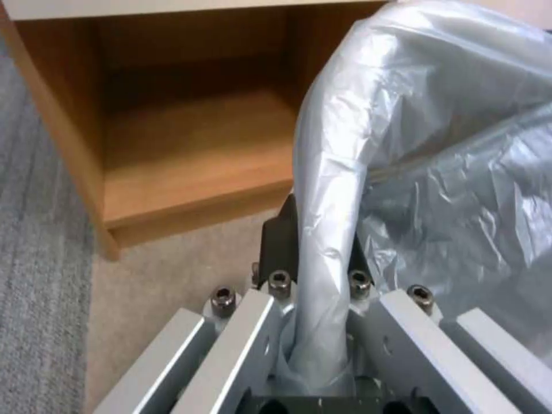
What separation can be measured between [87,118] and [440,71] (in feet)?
1.39

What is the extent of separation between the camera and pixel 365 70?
0.10m

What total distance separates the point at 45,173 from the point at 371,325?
62.4 cm

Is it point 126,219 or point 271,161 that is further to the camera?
point 271,161

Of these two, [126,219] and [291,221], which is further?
[126,219]

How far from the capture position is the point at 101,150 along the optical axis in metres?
0.43

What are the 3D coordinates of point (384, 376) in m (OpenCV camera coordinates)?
(0.033, 0.039, 0.087)

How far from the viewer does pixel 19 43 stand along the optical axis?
24.1cm

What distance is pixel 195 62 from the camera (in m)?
0.62

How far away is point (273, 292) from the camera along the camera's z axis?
0.10m

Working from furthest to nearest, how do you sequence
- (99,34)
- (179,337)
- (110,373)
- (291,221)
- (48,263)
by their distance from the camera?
(99,34)
(48,263)
(110,373)
(291,221)
(179,337)

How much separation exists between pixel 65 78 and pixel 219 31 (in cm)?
34.9

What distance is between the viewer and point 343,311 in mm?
91

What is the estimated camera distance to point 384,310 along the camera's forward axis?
0.275 feet

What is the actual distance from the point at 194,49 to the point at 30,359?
491mm

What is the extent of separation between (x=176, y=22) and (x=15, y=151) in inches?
13.98

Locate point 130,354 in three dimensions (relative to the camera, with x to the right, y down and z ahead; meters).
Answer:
(-0.198, 0.148, 0.379)

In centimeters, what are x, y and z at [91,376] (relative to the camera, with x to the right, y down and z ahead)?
(-24.0, 16.3, 36.3)

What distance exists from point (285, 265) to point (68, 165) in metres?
0.33

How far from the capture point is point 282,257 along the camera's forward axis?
0.375 feet

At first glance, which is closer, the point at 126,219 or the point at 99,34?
the point at 126,219

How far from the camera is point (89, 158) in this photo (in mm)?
374

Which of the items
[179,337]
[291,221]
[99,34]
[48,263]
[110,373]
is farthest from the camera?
[99,34]
